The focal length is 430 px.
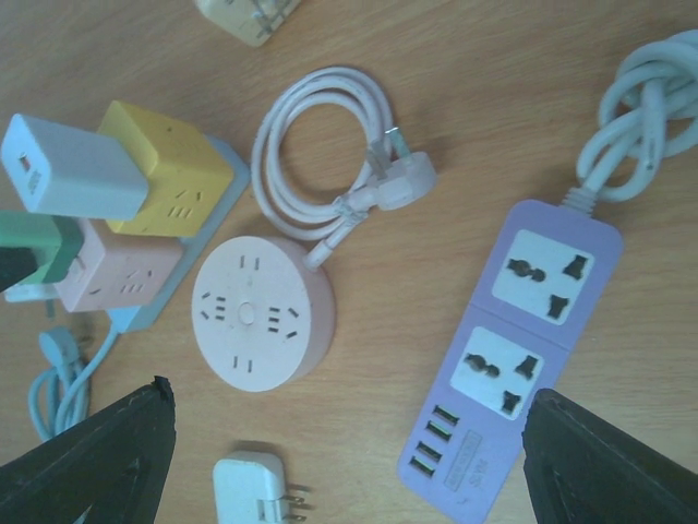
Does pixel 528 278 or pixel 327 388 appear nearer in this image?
pixel 528 278

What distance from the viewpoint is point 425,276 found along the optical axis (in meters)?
0.248

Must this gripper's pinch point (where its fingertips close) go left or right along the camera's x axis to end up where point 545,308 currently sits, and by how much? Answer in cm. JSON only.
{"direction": "right", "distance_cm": 8.8}

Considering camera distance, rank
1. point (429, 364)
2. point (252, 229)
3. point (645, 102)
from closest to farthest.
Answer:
point (645, 102), point (429, 364), point (252, 229)

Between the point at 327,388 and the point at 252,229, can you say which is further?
the point at 252,229

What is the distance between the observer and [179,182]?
0.827 feet

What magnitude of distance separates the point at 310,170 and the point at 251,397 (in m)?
0.168

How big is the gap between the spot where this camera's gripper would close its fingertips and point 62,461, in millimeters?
54

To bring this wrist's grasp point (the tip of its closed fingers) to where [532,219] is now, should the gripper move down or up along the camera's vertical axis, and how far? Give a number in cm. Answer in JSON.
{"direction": "up", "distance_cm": 5.1}

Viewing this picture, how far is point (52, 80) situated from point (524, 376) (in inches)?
20.31

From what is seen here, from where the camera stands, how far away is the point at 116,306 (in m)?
0.297

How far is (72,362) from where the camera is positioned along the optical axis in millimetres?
398

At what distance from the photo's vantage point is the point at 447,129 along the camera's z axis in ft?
0.790

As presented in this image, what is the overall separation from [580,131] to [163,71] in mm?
321

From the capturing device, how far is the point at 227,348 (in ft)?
0.932

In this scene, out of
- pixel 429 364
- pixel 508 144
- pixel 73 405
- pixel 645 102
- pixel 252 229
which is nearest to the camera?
pixel 645 102

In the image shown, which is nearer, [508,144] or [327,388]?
[508,144]

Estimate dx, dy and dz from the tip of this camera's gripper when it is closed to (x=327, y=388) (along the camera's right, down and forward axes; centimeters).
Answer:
(-1.2, 5.1, 18.5)

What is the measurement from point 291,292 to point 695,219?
203 millimetres

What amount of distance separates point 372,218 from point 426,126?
63mm

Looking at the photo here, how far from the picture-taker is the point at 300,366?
260 mm

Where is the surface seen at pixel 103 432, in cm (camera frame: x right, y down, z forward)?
(-4.0, 2.8, 6.9)

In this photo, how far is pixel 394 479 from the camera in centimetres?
25.8

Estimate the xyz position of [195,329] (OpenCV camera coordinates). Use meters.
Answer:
(-0.105, 0.049, 0.299)

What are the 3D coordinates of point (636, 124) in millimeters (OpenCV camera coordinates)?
(124, -57, 181)

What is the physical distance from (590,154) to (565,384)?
0.368 ft

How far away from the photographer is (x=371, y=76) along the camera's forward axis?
0.263m
